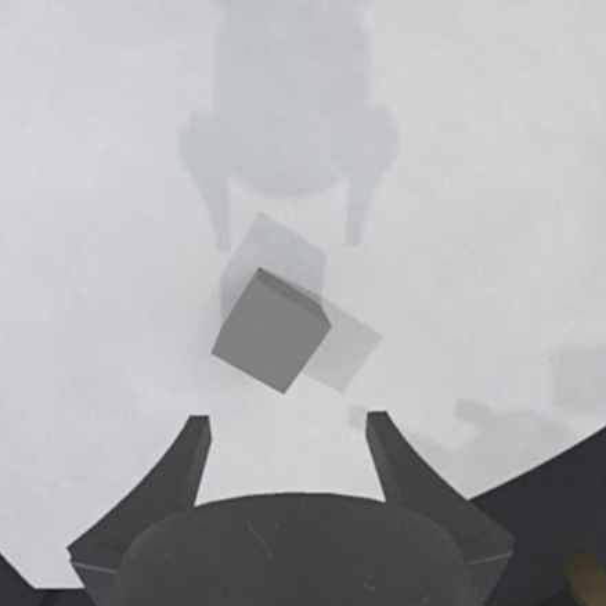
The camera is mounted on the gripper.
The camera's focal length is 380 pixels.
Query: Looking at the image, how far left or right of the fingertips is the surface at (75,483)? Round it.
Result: Left by 15 centimetres.
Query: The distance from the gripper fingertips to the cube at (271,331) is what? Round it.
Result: Approximately 5 centimetres.
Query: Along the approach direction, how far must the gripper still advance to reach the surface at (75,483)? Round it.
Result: Approximately 7 centimetres.
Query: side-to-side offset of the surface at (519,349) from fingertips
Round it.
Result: Right by 15 centimetres.
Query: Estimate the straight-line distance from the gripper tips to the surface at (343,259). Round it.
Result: Approximately 10 centimetres.
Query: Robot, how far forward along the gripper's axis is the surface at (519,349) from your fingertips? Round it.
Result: Approximately 8 centimetres.
